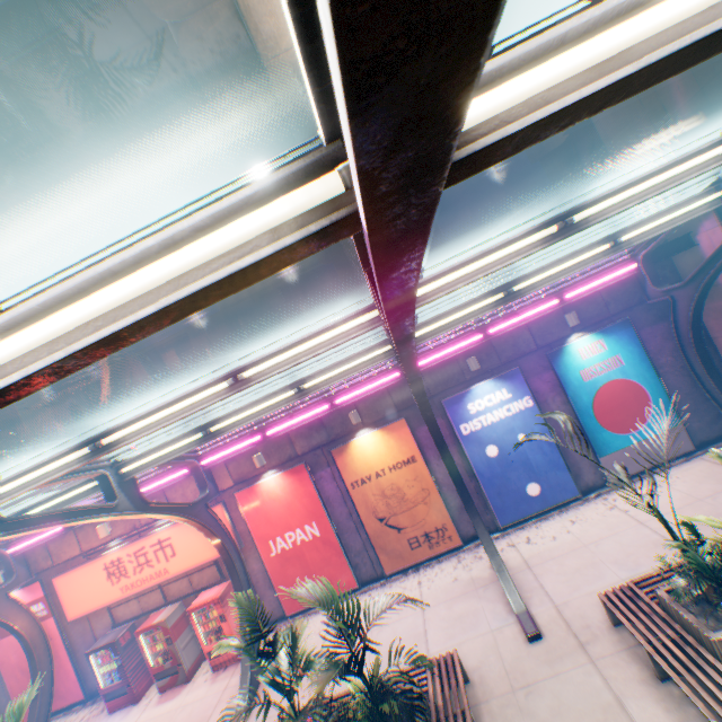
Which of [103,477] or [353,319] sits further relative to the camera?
[103,477]

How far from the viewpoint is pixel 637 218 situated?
11.6m

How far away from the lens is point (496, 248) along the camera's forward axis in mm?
4859

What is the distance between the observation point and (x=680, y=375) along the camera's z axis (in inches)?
432

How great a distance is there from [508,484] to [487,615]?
12.7 ft

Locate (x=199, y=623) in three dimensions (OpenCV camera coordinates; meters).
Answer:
(-5.06, 8.20, 11.28)

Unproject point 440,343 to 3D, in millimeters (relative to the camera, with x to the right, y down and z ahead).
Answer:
(2522, -554, 11445)

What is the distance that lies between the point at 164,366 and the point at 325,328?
34.6 m

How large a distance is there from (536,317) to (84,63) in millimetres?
12949

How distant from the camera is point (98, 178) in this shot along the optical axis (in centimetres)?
1149

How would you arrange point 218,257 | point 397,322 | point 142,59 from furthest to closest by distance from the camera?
point 142,59 → point 397,322 → point 218,257

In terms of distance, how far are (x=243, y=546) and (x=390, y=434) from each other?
6.13 m

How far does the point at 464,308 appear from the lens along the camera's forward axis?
7.68 meters

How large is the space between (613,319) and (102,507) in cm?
1438

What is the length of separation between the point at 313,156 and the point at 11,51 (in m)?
12.7

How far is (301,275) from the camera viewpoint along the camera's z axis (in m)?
33.4

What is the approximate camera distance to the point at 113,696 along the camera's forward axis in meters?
11.4

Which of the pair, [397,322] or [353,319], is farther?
[353,319]

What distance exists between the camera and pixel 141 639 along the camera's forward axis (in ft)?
37.1

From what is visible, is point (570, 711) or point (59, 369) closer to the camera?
point (59, 369)

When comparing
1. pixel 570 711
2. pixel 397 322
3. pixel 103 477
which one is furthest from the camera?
pixel 103 477

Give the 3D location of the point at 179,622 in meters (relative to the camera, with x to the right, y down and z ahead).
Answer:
(-5.85, 8.44, 11.67)

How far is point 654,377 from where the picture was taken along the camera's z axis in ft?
35.8
